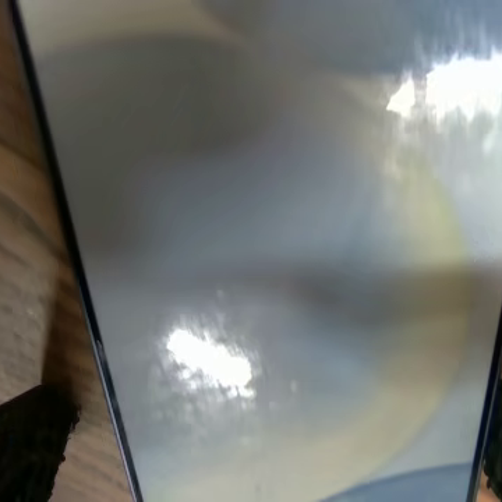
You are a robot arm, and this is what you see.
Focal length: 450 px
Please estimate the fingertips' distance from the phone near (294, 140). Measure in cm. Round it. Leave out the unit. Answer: 6
